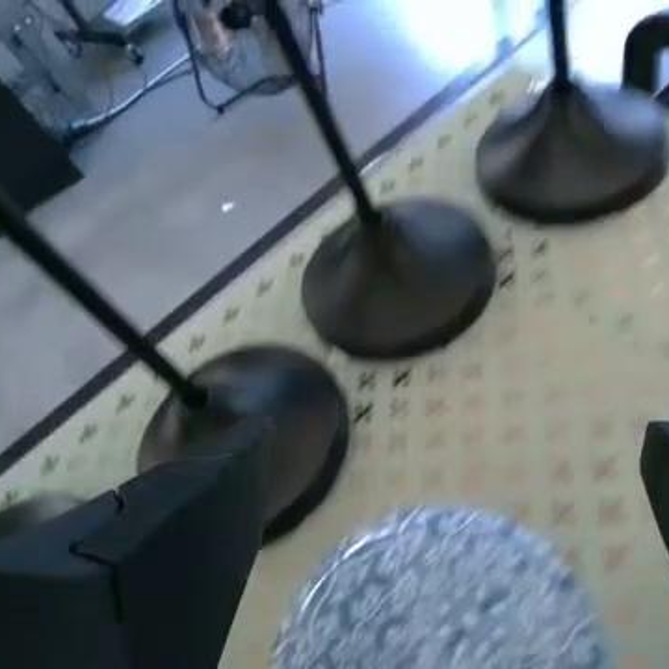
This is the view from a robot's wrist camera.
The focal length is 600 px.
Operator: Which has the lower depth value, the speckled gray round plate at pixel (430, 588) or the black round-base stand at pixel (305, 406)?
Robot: the speckled gray round plate
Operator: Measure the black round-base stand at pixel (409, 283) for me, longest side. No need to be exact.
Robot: roughly 6 cm
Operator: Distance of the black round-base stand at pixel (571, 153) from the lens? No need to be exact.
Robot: roughly 20 cm
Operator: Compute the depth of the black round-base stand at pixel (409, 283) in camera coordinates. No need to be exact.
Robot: roughly 18 cm
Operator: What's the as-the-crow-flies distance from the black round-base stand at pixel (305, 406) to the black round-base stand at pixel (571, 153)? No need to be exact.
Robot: roughly 12 cm
